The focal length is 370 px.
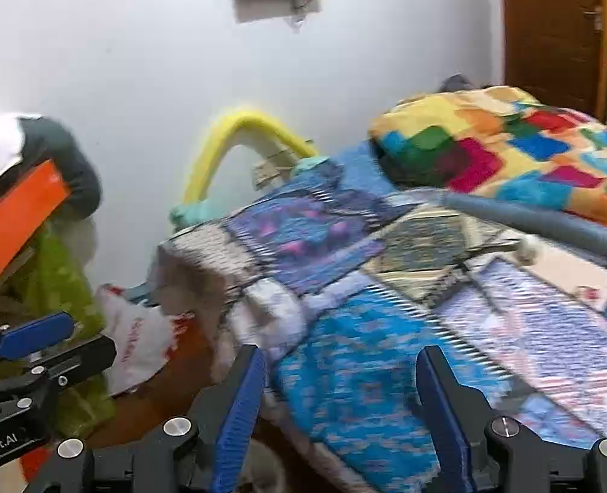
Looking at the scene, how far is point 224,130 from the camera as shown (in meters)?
1.250

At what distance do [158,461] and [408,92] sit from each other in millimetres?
2131

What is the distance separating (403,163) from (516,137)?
313 millimetres

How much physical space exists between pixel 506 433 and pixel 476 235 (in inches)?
22.11

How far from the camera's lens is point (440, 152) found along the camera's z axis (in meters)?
0.814

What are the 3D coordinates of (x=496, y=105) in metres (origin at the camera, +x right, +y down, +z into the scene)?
(0.567, -0.433, 0.954)

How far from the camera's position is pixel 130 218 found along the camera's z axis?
1.168 m

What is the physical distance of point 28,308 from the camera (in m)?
0.608

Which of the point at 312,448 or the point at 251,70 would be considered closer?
the point at 312,448

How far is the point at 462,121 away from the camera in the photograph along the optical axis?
33.07 inches

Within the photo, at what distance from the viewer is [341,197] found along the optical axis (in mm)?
740

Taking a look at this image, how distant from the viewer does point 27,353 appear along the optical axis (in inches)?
6.54

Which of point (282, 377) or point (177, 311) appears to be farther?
point (177, 311)

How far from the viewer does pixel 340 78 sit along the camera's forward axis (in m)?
1.550

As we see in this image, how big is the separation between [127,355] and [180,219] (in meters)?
0.437

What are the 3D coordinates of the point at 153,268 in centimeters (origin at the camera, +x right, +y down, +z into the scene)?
(-30.8, 4.3, 71.9)
